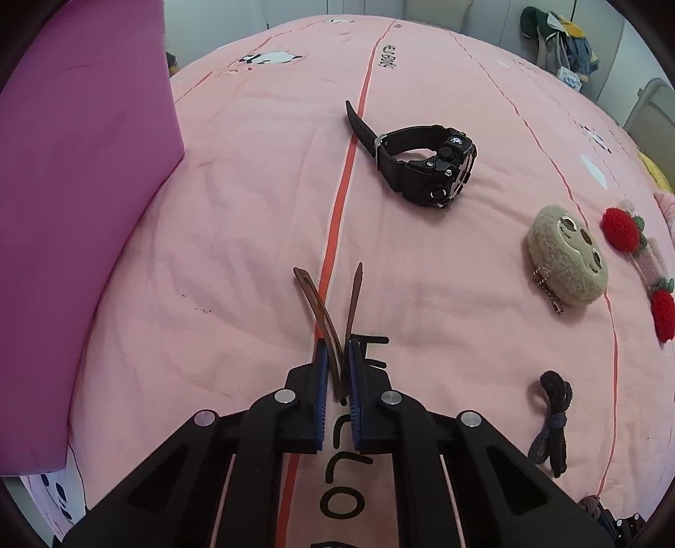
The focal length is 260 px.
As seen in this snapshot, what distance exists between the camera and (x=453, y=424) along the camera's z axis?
70mm

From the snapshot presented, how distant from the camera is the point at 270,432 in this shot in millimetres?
62

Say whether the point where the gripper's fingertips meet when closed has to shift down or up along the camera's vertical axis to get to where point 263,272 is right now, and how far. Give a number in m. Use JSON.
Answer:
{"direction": "up", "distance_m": 0.040}

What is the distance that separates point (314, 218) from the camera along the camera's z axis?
155 mm

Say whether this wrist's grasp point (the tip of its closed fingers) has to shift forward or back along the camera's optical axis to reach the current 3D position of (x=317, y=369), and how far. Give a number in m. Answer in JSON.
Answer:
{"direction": "back", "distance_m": 0.033}

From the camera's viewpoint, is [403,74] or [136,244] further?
[403,74]

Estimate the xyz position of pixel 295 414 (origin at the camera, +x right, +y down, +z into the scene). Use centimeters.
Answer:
(-1.4, 4.3, 7.6)

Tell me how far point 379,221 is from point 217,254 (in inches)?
3.95

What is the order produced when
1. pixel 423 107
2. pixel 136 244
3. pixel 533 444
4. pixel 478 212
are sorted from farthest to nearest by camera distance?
pixel 423 107 → pixel 478 212 → pixel 136 244 → pixel 533 444

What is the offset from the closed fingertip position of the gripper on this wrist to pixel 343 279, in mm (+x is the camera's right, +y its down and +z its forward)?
(3, -36, 9)

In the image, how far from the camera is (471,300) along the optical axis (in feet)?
0.447

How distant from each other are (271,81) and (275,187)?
0.704ft

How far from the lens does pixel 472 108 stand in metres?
0.247

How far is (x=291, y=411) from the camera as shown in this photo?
0.075 metres

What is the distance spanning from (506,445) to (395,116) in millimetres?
267

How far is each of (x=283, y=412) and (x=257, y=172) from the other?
161 millimetres

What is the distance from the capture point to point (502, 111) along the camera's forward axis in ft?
0.855

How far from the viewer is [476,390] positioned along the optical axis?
0.114 m

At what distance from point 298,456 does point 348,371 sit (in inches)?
1.95

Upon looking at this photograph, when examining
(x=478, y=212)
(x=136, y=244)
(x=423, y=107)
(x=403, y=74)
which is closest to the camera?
(x=136, y=244)

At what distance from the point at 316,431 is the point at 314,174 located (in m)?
0.158

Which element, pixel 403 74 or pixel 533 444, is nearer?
pixel 533 444

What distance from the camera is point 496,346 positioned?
0.124 meters

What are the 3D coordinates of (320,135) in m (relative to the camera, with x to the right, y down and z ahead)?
(-0.015, -0.123, 0.193)

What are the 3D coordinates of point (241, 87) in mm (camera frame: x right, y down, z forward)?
(-122, -246, 243)

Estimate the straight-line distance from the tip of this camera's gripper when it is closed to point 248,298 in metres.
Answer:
0.054

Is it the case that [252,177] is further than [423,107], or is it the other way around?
[423,107]
